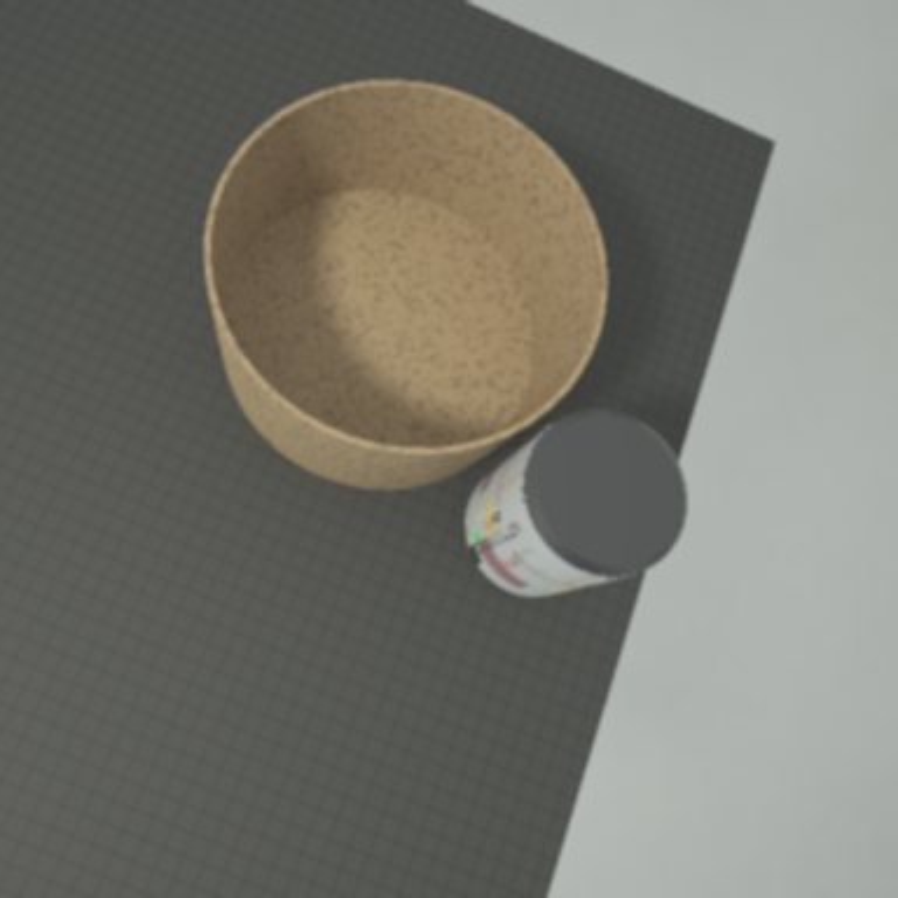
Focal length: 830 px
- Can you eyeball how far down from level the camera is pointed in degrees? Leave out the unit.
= 70
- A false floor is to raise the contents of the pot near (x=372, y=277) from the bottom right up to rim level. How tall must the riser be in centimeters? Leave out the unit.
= 8.8
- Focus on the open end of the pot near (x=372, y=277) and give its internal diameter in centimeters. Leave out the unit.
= 18.4
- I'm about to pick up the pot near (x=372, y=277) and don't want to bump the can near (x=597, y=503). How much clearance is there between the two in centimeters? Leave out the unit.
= 0.6
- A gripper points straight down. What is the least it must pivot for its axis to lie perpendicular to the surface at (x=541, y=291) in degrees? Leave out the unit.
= 87
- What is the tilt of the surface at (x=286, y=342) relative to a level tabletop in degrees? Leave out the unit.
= 0
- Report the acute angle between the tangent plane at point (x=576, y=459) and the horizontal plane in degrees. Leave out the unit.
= 0
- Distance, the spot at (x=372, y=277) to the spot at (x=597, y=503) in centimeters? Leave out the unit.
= 19.8
